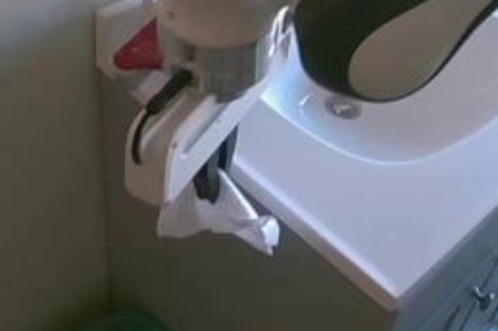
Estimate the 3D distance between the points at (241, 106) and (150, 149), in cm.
11.2
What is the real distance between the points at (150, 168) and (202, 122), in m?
0.054
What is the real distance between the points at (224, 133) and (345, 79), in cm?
19.1
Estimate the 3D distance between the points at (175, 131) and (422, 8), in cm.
20.2
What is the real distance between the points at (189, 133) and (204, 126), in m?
0.029
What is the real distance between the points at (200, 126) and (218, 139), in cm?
4.0
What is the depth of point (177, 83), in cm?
54.9
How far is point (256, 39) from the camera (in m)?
0.545
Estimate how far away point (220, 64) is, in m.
0.547
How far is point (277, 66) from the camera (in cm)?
68.0
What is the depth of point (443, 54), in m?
0.467
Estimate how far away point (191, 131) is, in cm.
56.6
